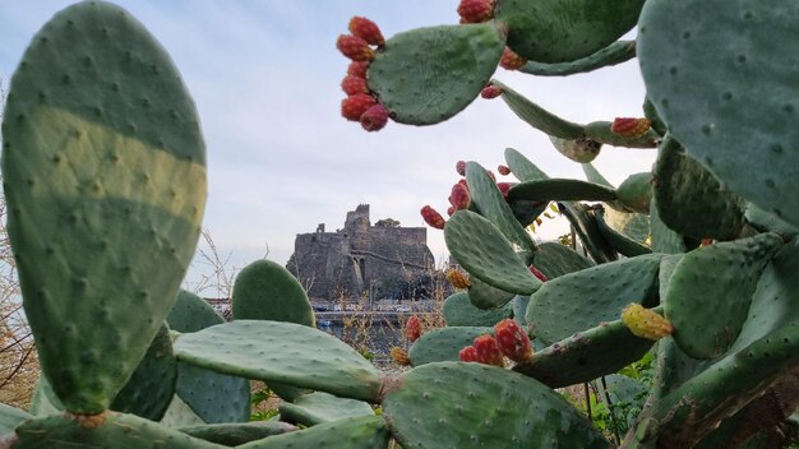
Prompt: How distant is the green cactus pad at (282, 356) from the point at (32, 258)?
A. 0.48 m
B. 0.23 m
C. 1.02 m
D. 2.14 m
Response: A.

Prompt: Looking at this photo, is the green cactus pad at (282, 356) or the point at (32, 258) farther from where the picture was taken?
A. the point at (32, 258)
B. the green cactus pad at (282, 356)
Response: B.

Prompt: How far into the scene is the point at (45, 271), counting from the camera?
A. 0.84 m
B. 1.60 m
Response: B.

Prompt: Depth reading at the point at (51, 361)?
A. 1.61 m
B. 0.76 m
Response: A.

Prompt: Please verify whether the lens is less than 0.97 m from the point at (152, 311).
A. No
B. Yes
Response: A.

